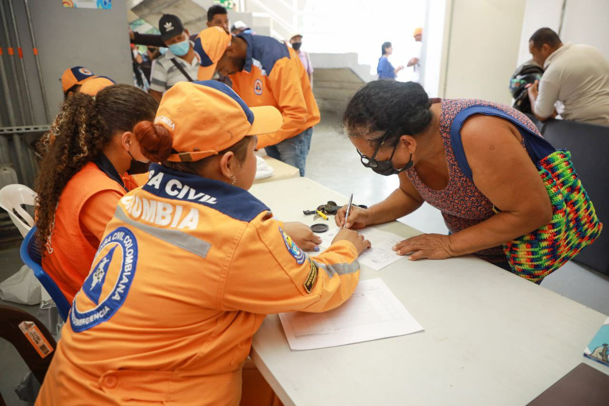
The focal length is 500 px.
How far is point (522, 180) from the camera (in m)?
1.187
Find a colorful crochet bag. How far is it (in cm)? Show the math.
Position in the image: (560, 193)
Edge pixels: (492, 106), (571, 258)
Size in pixels = √((571 - 492)² + (258 - 106)²) = 171 px
True size ≈ 43.7 cm
Depth = focal length × true size / size in pixels = 500 × 43.7 / 171 = 127.8 cm
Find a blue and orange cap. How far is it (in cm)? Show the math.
Position in the image: (210, 119)
Edge pixels: (155, 118), (282, 119)
Size in pixels = √((282 - 155)² + (119 - 118)²) = 127 px
True size ≈ 25.1 cm
Depth = focal length × true size / size in pixels = 500 × 25.1 / 127 = 98.8 cm
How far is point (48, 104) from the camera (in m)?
2.878
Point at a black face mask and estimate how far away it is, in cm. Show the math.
Position in the image: (384, 164)
Edge pixels: (360, 158), (413, 164)
Size in pixels = √((413 - 360)² + (164 - 158)²) = 53 px
True size ≈ 14.4 cm
Depth = focal length × true size / size in pixels = 500 × 14.4 / 53 = 135.8 cm
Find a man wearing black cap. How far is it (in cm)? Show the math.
Position in the image: (173, 57)
Edge pixels: (160, 100), (179, 18)
Size in pixels = √((179 - 160)² + (100 - 18)²) = 84 px
True size ≈ 46.3 cm
Depth = focal length × true size / size in pixels = 500 × 46.3 / 84 = 275.6 cm
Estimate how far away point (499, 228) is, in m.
1.249
